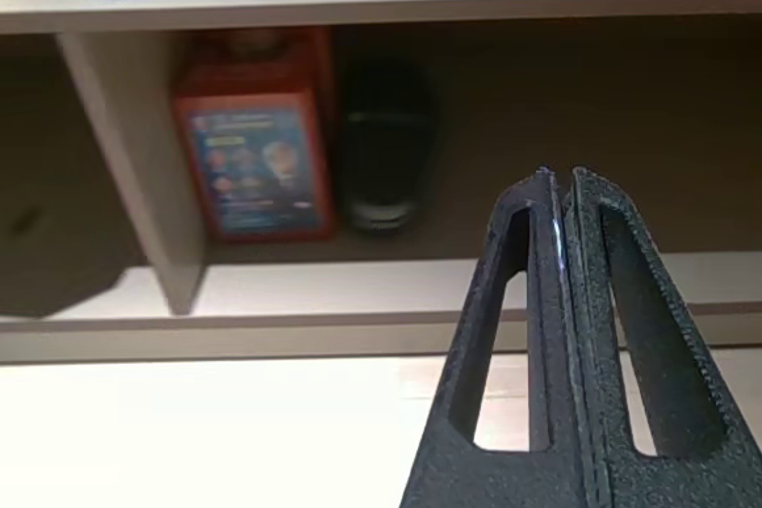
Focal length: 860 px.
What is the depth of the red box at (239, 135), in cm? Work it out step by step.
Physical span ≈ 14.0 cm
Endpoints: (182, 137), (323, 134)
Span in pixels = √((323 - 182)² + (137 - 134)²) = 141 px
Depth = focal length · physical span / span in pixels = 860 · 14.0 / 141 = 85.4 cm
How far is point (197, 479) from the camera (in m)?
0.831
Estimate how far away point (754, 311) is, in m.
0.884
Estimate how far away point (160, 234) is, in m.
0.812
